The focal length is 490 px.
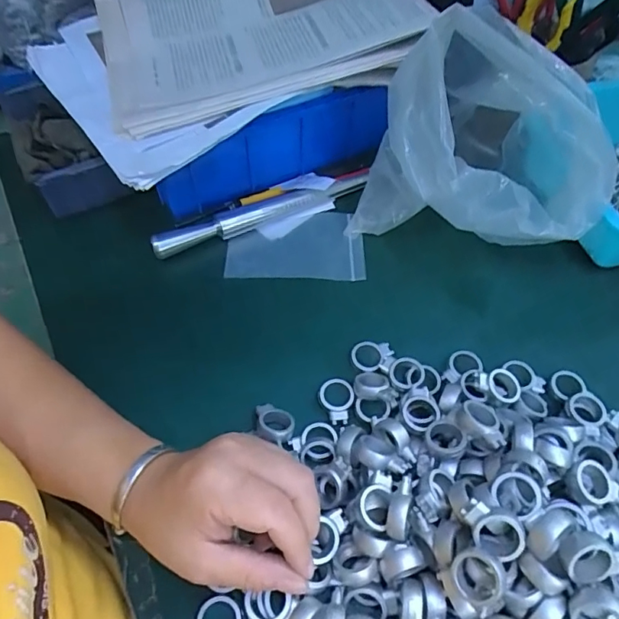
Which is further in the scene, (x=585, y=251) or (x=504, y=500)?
(x=585, y=251)

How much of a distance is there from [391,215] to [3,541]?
36.0cm

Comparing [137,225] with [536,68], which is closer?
[536,68]

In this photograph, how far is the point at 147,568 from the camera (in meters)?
0.31

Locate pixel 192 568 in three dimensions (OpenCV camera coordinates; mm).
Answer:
(-60, 134, 254)

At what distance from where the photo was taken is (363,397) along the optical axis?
0.36 meters

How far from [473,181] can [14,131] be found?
0.44 metres

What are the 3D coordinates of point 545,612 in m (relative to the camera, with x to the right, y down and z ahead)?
(0.121, 0.156, 0.252)

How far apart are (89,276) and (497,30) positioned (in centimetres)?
41.6

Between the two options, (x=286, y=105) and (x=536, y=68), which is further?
(x=286, y=105)

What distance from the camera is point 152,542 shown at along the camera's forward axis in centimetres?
26.6

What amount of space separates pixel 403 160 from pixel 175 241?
0.688 ft

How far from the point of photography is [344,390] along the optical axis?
1.204 ft

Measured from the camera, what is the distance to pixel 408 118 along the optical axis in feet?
1.16

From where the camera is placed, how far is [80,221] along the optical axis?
49.4 cm

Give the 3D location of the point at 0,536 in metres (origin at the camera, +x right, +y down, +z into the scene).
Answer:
(-0.133, 0.097, 0.210)

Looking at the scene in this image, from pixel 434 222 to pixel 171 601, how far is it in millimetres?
372

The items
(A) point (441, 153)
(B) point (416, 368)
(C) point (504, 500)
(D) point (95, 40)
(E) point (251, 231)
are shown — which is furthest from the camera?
(D) point (95, 40)

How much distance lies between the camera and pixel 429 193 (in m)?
0.35

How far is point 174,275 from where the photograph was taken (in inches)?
18.29

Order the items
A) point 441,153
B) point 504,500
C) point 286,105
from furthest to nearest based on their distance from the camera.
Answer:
point 286,105
point 441,153
point 504,500

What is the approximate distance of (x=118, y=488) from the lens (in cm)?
28.6

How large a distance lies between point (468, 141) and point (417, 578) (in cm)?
39.2
